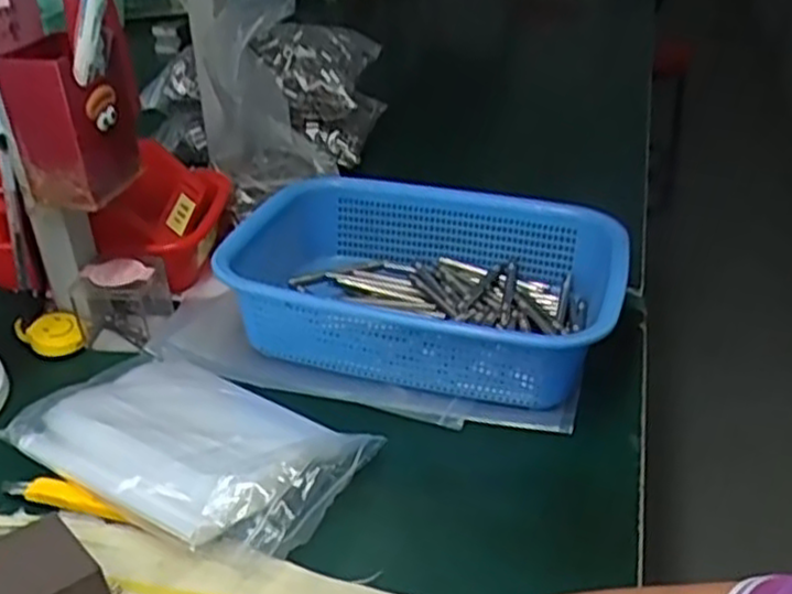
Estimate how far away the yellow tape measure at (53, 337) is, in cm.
63.7
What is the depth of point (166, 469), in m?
0.496
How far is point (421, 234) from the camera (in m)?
0.578
